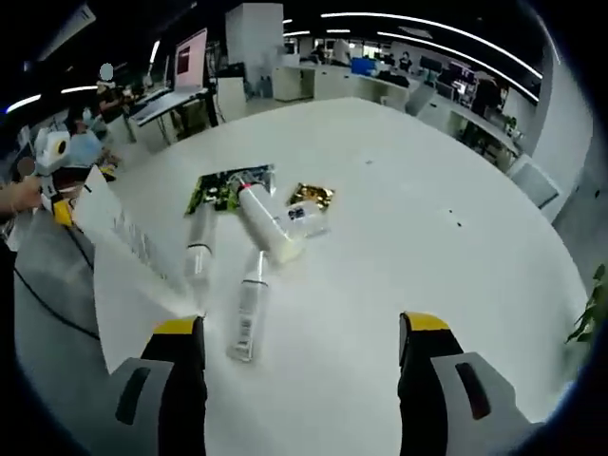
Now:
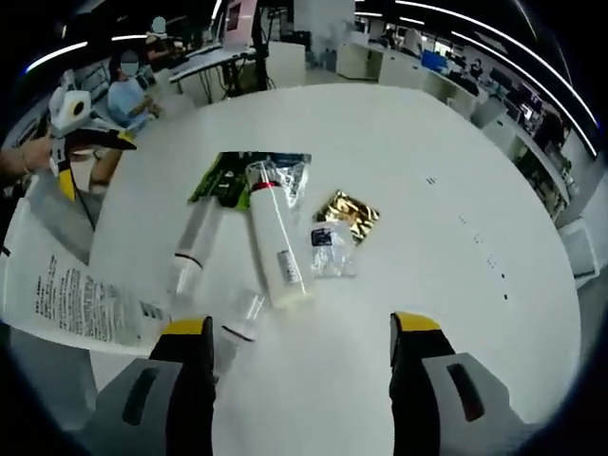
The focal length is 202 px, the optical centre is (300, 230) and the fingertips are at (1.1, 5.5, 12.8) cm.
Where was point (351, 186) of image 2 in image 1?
[308, 178]
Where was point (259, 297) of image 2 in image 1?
[264, 255]
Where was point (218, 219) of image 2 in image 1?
[215, 219]
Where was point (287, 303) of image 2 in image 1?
[285, 257]
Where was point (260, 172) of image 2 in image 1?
[239, 181]
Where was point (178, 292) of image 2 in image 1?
[196, 273]
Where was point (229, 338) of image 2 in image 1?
[251, 286]
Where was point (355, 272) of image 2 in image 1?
[327, 230]
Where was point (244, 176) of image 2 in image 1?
[226, 188]
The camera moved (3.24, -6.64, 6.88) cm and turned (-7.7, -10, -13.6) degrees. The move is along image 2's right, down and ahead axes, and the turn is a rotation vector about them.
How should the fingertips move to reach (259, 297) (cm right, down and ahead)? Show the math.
Match in image 1: (264, 255)
Lens distortion: small
Corrected for the turn = (264, 255) rotated by (7.7, 10, 13.6) degrees = (298, 223)
Disparity in y = 223 - 297 = -74 px
Pixels from centre = 223 - 230 = -7 px
Depth = (focal length × move down - pixels from centre × move ahead) / disparity = (202 × (-6.64) - (-7) × 6.88) / (-74) = (-1341.28 - (-48.16)) / (-74) = -1293.12 / (-74) = 17.5 cm
Right of the camera ≈ -3.7 cm
Down from the camera ≈ 6.2 cm
Offset = (right, down, depth) - fingertips = (-3.7, 6.2, 17.5) - (1.1, 5.5, 12.8) = (-4.8, 0.7, 4.7) cm
Between the fingers? no
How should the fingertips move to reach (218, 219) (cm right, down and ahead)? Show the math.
Match in image 1: (215, 219)
Lens distortion: small
Corrected for the turn = (215, 219) rotated by (7.7, 10, 13.6) degrees = (260, 178)
Disparity in x = 260 - 218 = 42 px
Pixels from centre = 260 - 300 = -40 px
Depth = (focal length × move right - pixels from centre × move ahead) / disparity = (202 × 3.24 - (-40) × 6.88) / 42 = (654.48 - (-275.2)) / 42 = 929.68 / 42 = 22.1 cm
Right of the camera ≈ -9.6 cm
Down from the camera ≈ -1.2 cm
Offset = (right, down, depth) - fingertips = (-9.6, -1.2, 22.1) - (1.1, 5.5, 12.8) = (-10.7, -6.7, 9.3) cm
Between the fingers? no
